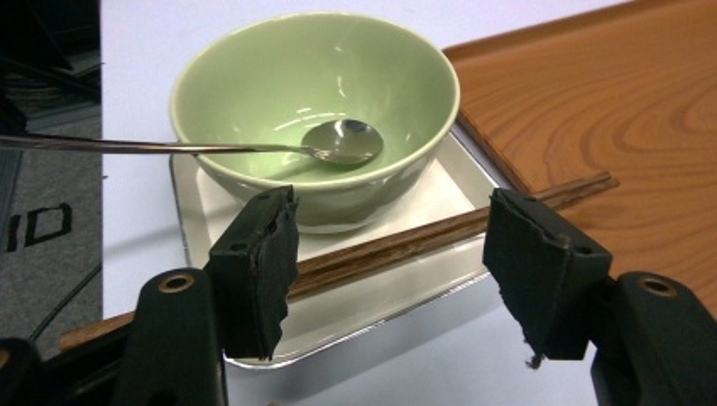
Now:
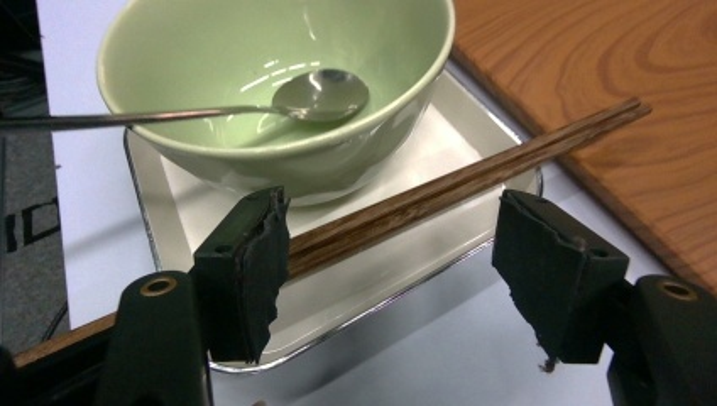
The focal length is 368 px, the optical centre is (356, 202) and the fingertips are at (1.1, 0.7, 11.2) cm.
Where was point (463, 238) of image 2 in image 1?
[453, 275]
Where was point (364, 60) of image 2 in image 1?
[382, 115]
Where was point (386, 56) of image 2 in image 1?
[401, 115]
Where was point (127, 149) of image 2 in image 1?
[172, 169]
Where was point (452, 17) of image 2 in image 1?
[457, 87]
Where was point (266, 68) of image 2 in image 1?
[298, 113]
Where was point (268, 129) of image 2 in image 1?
[291, 163]
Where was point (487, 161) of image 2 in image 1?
[479, 212]
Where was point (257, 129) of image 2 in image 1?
[282, 161]
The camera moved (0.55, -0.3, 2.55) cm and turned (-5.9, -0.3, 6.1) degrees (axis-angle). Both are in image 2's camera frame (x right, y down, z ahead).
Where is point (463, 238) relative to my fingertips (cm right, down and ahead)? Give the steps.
In image 1: (453, 275)
Lens distortion: small
Corrected for the turn = (453, 275) rotated by (5.9, 0.3, -6.1) degrees = (459, 226)
Shift in y = 226 - 238 = -12 px
Pixels from centre = 226 - 202 = 24 px
Depth = (focal length * move down - pixels from centre * move ahead) / shift = (368 * (-0.3) - 24 * 2.55) / (-12) = (-110.4 - 61.2) / (-12) = -171.6 / (-12) = 14.3 cm
Right of the camera = (x - centre x) * depth / focal length = (463 - 356) * 14.3 / 368 = 4.2 cm
Down from the camera = (y - centre y) * depth / focal length = (238 - 202) * 14.3 / 368 = 1.4 cm
From the fingertips = (right, down, depth) - fingertips = (4.2, 1.4, 14.3) - (1.1, 0.7, 11.2) = (3.1, 0.7, 3.1) cm
Between the fingers? no
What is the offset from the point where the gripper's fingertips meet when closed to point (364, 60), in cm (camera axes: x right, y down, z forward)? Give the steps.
In image 1: (382, 115)
Lens distortion: small, but the point shifts too little to triangulate reliably
Estimated depth ≈ 18.0 cm
Right of the camera = (x - centre x) * depth / focal length = (364 - 356) * 18.0 / 368 = 0.4 cm
Down from the camera = (y - centre y) * depth / focal length = (60 - 202) * 18.0 / 368 = -6.9 cm
From the fingertips = (right, down, depth) - fingertips = (0.4, -6.9, 18.0) - (1.1, 0.7, 11.2) = (-0.7, -7.6, 6.8) cm
Between the fingers? no
